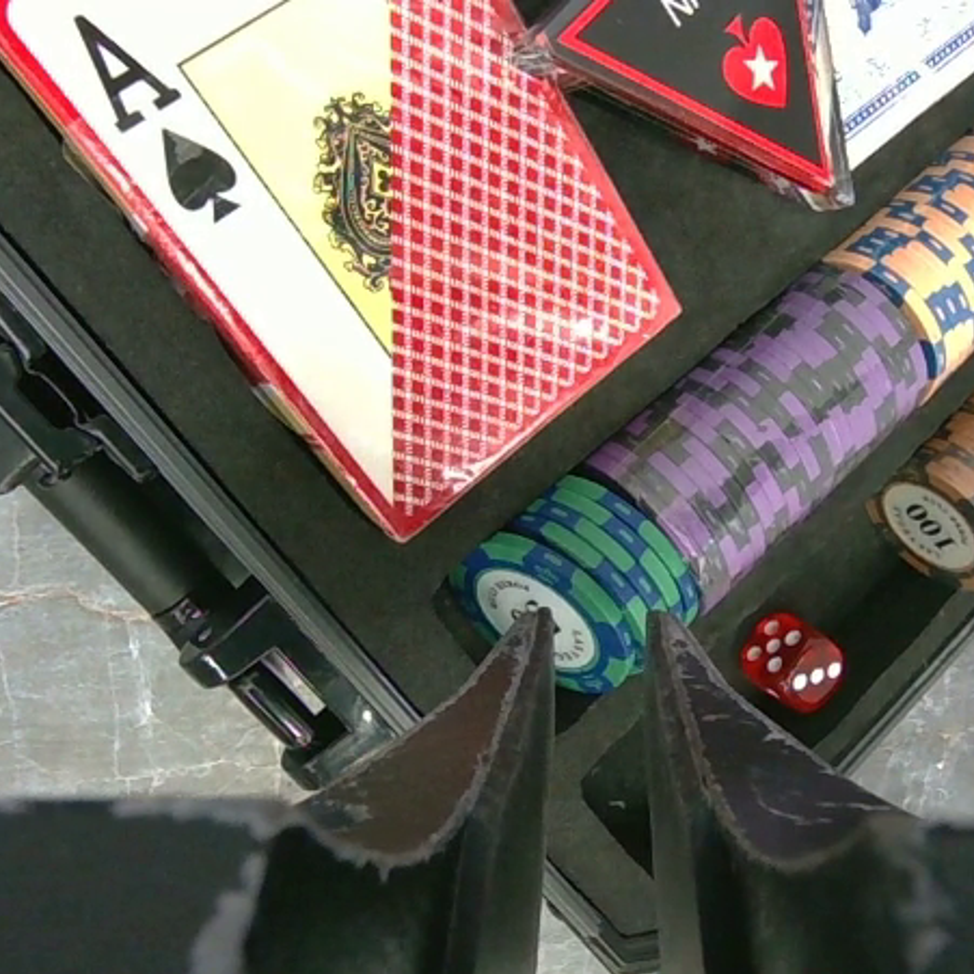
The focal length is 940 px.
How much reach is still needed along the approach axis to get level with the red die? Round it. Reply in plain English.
Around 3 centimetres forward.
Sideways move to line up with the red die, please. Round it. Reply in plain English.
4 centimetres right, more or less.
